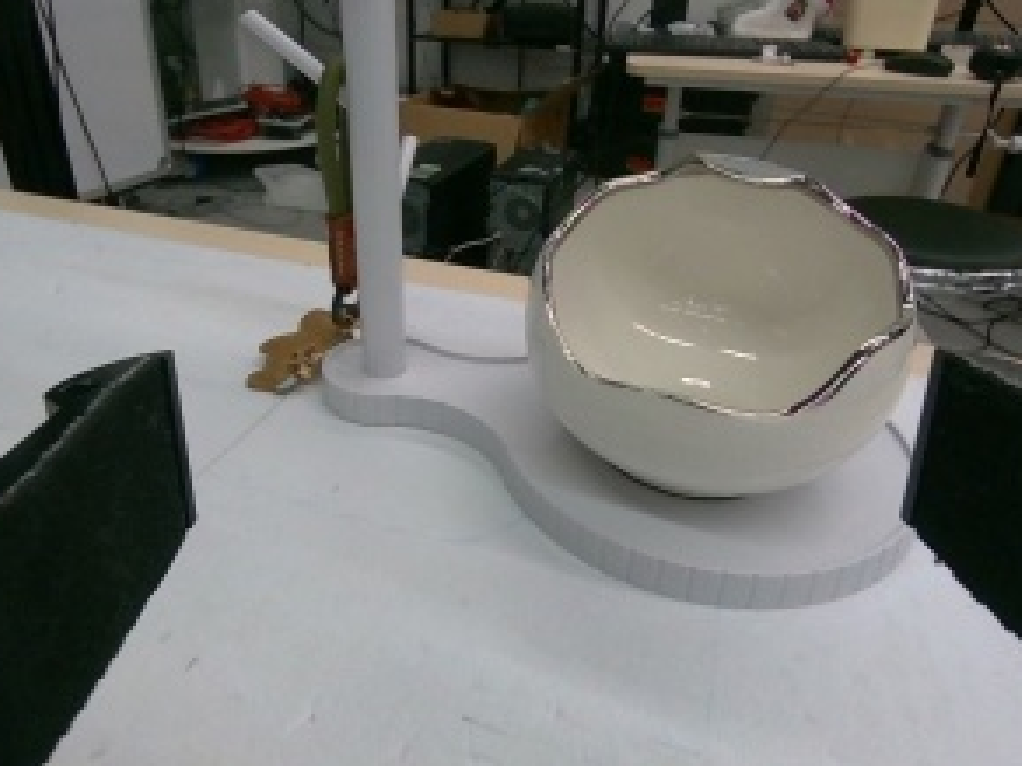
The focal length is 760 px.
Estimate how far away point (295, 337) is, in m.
0.382
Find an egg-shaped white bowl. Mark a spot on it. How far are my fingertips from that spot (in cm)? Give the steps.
Where the fingertips would meet: pixel (526, 392), depth ≈ 11.2 cm
Egg-shaped white bowl: pixel (719, 306), depth ≈ 31.9 cm
Ahead = object depth - fingertip depth = 31.9 - 11.2 = 20.7 cm
Right of the fingertips ≈ 9.7 cm
Down from the fingertips ≈ -2.4 cm
Distance = sqrt(ahead^2 + right^2 + down^2) = sqrt(20.7^2 + 9.7^2 + (-2.4)^2) = 23.0 cm
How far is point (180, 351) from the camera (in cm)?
39.3
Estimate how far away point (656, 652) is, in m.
0.236
